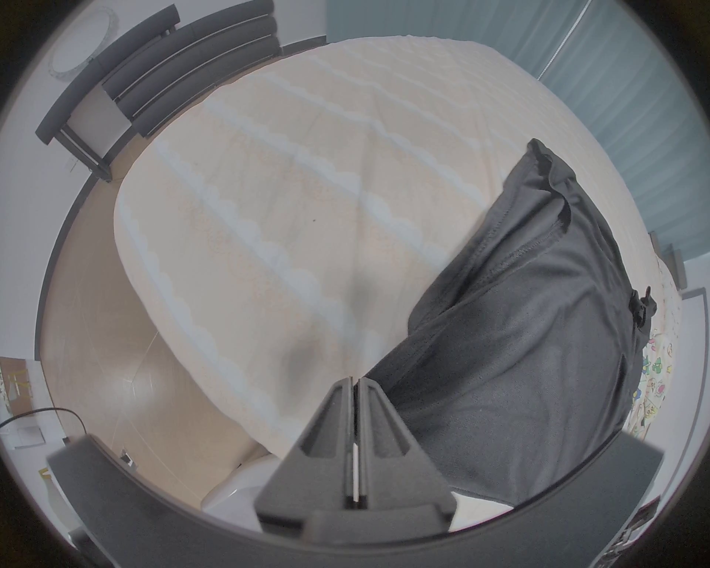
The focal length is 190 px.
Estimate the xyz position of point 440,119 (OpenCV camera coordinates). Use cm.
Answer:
(9.4, -17.8, 15.7)

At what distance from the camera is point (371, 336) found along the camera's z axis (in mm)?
114

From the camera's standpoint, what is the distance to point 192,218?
119 mm

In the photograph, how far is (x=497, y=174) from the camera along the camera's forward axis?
0.145 meters

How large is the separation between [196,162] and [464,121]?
0.937 ft

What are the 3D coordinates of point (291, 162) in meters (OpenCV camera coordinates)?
(-0.050, -0.098, 0.134)

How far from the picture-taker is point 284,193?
0.420 feet

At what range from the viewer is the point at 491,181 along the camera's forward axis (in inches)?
5.62

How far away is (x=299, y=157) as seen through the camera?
13.6cm

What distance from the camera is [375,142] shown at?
143 millimetres

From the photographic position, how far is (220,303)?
11.0 centimetres

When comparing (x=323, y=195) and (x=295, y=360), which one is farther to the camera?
(x=323, y=195)

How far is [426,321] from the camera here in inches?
4.47

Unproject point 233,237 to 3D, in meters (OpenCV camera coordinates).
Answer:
(-0.084, -0.032, 0.119)

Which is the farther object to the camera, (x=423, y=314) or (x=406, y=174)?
(x=406, y=174)

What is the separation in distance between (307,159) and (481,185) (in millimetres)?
153

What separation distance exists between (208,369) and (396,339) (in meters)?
0.128

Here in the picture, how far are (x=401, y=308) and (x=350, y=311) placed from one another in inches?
1.25

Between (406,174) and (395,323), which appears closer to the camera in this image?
(395,323)

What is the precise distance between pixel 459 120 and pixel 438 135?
0.183 ft

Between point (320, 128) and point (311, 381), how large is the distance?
20.4 cm
